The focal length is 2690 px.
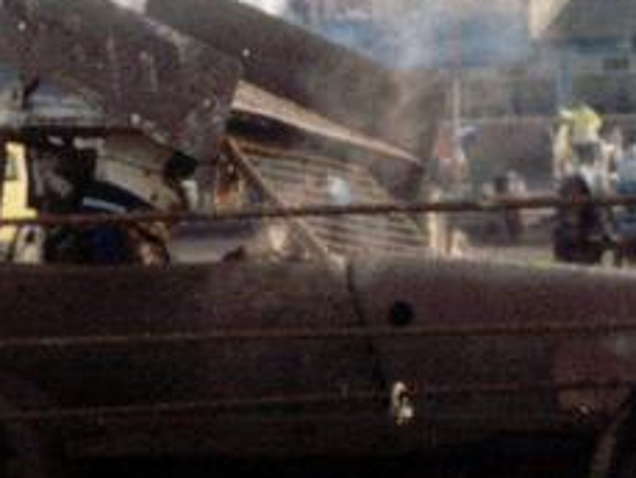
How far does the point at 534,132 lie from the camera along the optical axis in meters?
62.1

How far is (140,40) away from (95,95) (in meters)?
0.25

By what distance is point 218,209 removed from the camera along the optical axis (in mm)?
8876

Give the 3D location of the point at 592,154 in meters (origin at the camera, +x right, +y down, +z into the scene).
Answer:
(3.24, -1.00, 31.68)

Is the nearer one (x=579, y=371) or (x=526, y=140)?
(x=579, y=371)

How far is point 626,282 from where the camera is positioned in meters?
8.23

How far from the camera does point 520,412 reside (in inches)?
318

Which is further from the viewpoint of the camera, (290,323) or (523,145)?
(523,145)

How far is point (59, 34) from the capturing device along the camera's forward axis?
8670mm

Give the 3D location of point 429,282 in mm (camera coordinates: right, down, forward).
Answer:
(344, 133, 8346)

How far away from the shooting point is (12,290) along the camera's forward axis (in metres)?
8.80

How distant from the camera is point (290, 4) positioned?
196 feet

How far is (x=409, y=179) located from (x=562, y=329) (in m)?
2.73

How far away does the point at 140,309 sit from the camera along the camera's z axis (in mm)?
8627

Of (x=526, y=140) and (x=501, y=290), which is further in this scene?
(x=526, y=140)

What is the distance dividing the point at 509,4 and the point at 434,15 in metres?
8.02

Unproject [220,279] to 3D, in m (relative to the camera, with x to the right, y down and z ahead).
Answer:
(-0.31, 0.13, 8.54)

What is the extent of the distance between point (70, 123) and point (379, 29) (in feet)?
142

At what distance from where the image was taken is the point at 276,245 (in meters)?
8.78

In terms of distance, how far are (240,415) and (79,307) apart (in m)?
0.71

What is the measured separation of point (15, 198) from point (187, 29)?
18.2 meters
